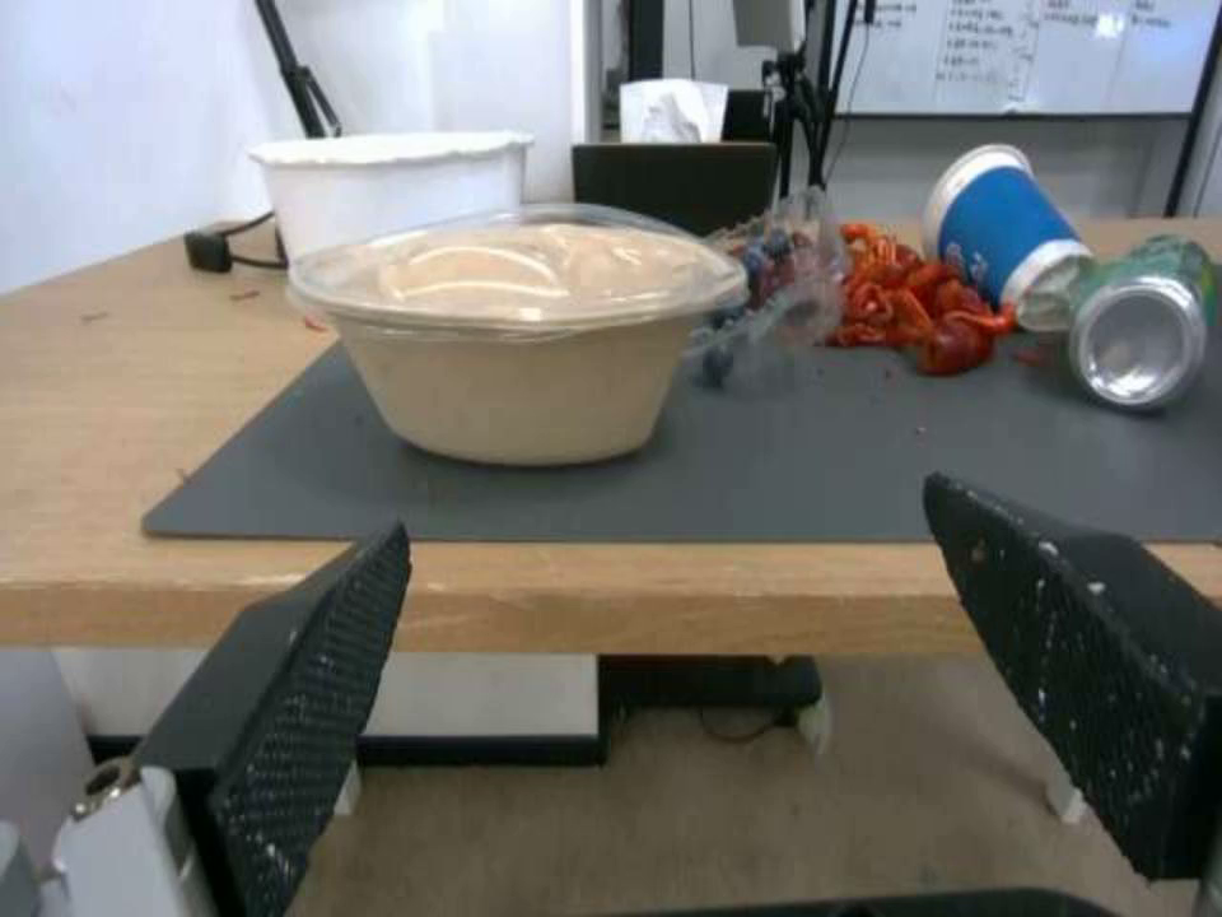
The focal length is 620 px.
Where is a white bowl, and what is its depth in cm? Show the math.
Location: (363, 186)
Endpoints: (273, 203), (531, 142)
Apparent span = sqrt((531 - 273)^2 + (203 - 142)^2) = 265 px
Physical span ≈ 19.9 cm
Distance = focal length * physical span / apparent span = 620 * 19.9 / 265 = 46.6 cm
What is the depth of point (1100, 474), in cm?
28.2
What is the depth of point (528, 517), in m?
0.261
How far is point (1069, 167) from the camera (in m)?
2.547
